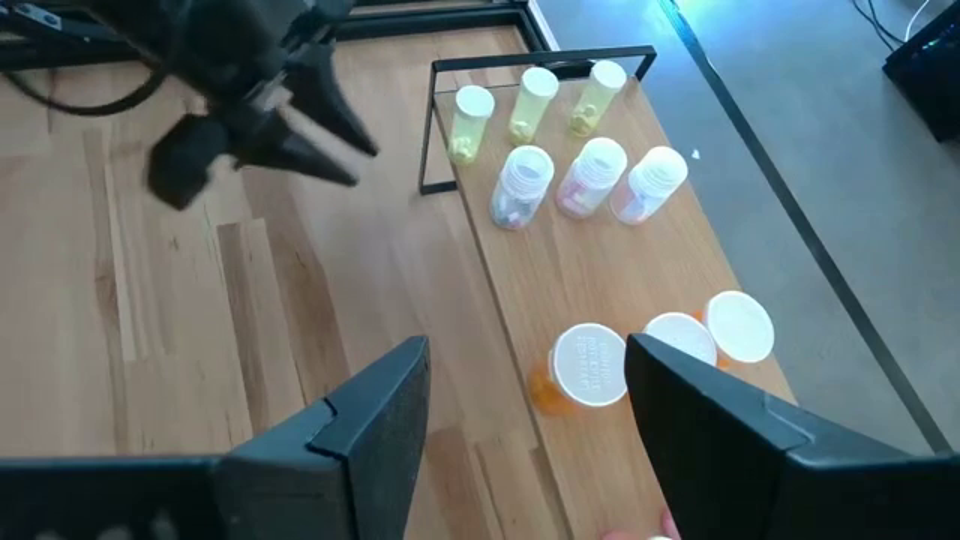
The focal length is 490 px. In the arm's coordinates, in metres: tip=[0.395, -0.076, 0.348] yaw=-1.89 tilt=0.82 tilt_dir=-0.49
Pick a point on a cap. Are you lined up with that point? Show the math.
Cap: at (588, 353)
Going straight down, the gripper lands at: (430, 463)
Offset right in the picture: about 0.070 m
Offset up in the picture: about 0.043 m
Picture right, in the arm's axes = (cos(yaw), sin(yaw)) = (cos(-1.89), sin(-1.89)) = (-0.314, -0.949)
Picture up, in the arm's axes = (-sin(yaw), cos(yaw)) = (0.949, -0.314)
Move = offset right * picture right + offset up * picture up = 0.070 * (-0.314, -0.949) + 0.043 * (0.949, -0.314) = (0.019, -0.080) m
Target = tip + move = (0.395, -0.076) + (0.019, -0.080) = (0.414, -0.156) m
Length of the move = sqrt(0.019^2 + (-0.080)^2) = 0.082 m
Lined up (within 0.02 m)? 0.082 >= 0.02, so no
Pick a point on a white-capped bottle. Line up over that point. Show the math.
White-capped bottle: at (657, 174)
Going straight down, the gripper lands at: (430, 463)
Offset right in the picture: about 0.135 m
Offset up in the picture: about 0.175 m
Picture right, in the arm's axes = (cos(yaw), sin(yaw)) = (cos(-1.89), sin(-1.89)) = (-0.314, -0.949)
Picture up, in the arm's axes = (-sin(yaw), cos(yaw)) = (0.949, -0.314)
Move = offset right * picture right + offset up * picture up = 0.135 * (-0.314, -0.949) + 0.175 * (0.949, -0.314) = (0.124, -0.183) m
Target = tip + move = (0.395, -0.076) + (0.124, -0.183) = (0.519, -0.259) m
Length of the move = sqrt(0.124^2 + (-0.183)^2) = 0.221 m
Lined up already (within 0.02 m)? 0.221 >= 0.02, so no
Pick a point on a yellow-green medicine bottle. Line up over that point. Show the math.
Yellow-green medicine bottle: at (608, 75)
Going straight down, the gripper lands at: (430, 463)
Offset right in the picture: about 0.105 m
Offset up in the picture: about 0.257 m
Picture right, in the arm's axes = (cos(yaw), sin(yaw)) = (cos(-1.89), sin(-1.89)) = (-0.314, -0.949)
Picture up, in the arm's axes = (-sin(yaw), cos(yaw)) = (0.949, -0.314)
Move = offset right * picture right + offset up * picture up = 0.105 * (-0.314, -0.949) + 0.257 * (0.949, -0.314) = (0.211, -0.180) m
Target = tip + move = (0.395, -0.076) + (0.211, -0.180) = (0.606, -0.256) m
Length of the move = sqrt(0.211^2 + (-0.180)^2) = 0.277 m
Lined up already (within 0.02 m)? 0.277 >= 0.02, so no
